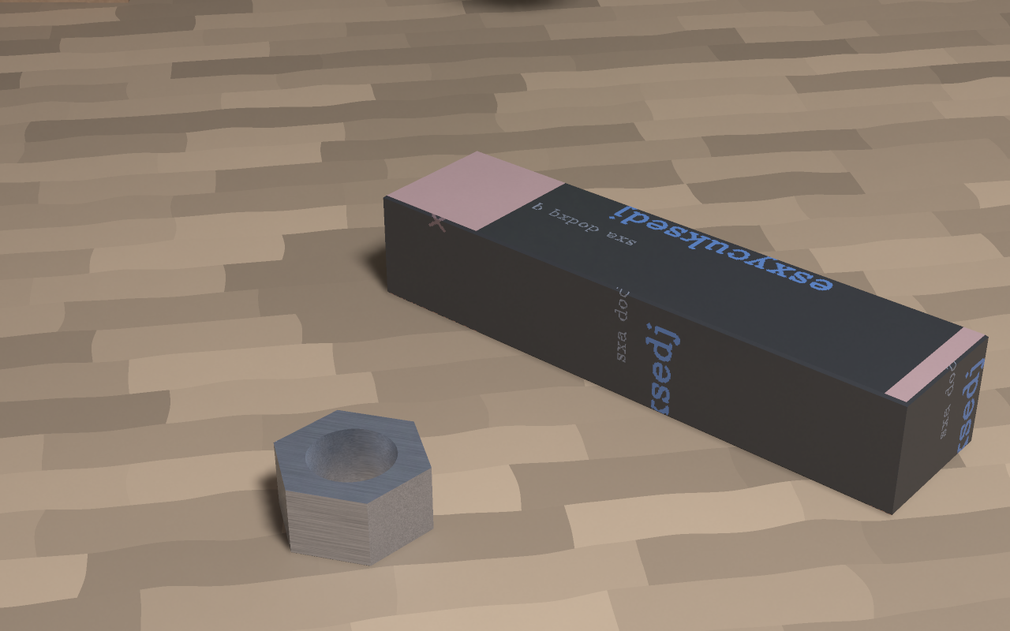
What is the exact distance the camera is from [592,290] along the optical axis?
1.610ft

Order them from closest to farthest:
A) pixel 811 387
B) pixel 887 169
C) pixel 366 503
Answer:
pixel 366 503 → pixel 811 387 → pixel 887 169

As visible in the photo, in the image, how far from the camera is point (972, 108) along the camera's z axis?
686 millimetres

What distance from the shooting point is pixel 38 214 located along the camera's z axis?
60.7cm

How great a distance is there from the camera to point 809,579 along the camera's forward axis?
1.400 ft

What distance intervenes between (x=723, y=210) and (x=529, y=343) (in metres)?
0.124

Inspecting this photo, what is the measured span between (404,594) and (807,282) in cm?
15.3

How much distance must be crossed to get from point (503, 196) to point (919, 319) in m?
0.141

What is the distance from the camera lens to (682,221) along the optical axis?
0.600 metres

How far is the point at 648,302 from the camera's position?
478mm

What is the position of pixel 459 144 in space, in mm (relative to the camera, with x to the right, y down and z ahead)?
(-18, -68, 658)

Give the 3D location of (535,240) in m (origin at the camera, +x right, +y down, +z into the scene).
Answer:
(0.009, -0.023, 0.509)

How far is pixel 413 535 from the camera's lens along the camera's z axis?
0.440 m

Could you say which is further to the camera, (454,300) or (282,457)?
(454,300)

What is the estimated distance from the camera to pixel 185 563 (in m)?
0.434

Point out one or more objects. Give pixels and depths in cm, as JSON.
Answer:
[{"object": "box", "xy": [691, 326], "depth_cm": 47.0}]

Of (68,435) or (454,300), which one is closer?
(68,435)
